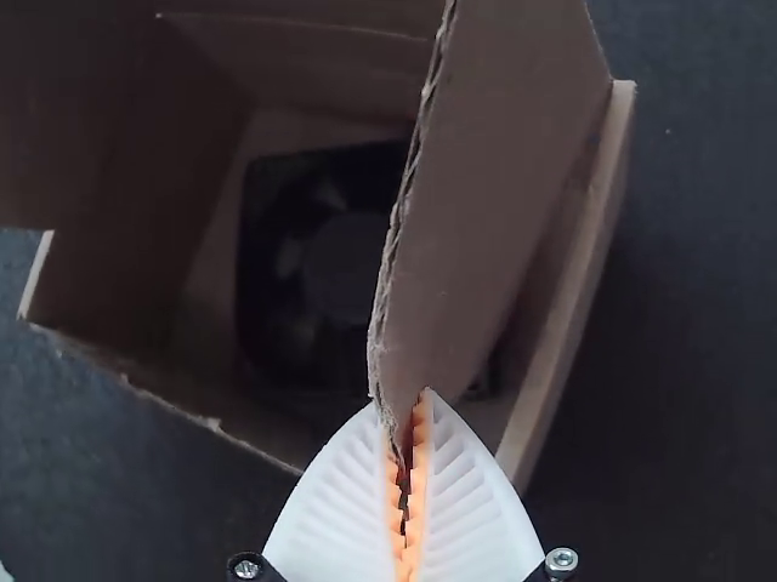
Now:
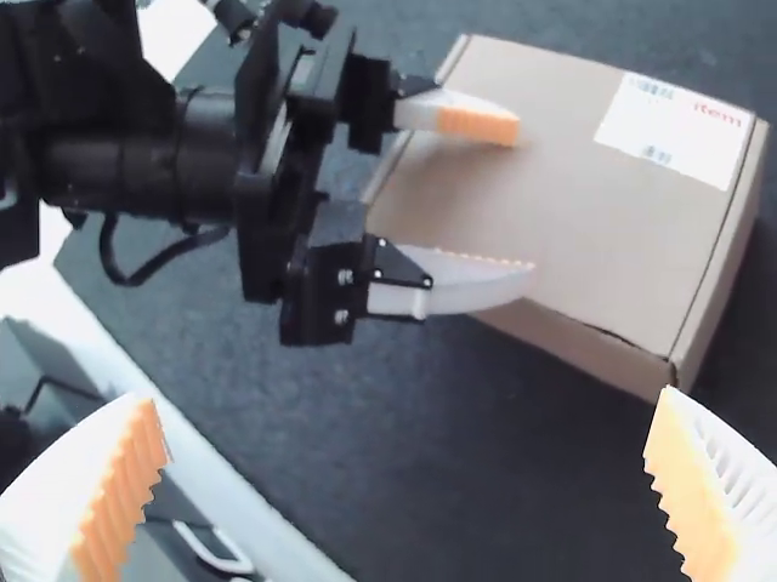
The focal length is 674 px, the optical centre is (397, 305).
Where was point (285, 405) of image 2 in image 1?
[21, 480]
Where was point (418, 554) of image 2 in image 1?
out of view
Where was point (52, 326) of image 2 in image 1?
out of view
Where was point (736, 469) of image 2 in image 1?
on the gripper
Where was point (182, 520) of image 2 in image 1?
out of view
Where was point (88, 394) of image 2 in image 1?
out of view
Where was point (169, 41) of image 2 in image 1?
out of view
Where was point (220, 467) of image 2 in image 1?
out of view
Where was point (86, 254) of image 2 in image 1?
out of view
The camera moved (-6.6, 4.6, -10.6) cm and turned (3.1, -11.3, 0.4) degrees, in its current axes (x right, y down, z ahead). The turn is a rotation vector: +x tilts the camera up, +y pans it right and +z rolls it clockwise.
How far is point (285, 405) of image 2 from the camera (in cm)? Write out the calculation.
Match in image 1: (21, 480)
Lens distortion: too large to triangulate
Depth ~ 41.8 cm
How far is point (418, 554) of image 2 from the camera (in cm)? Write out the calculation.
Match in image 1: out of view, so can't triangulate
Depth ~ 34.7 cm
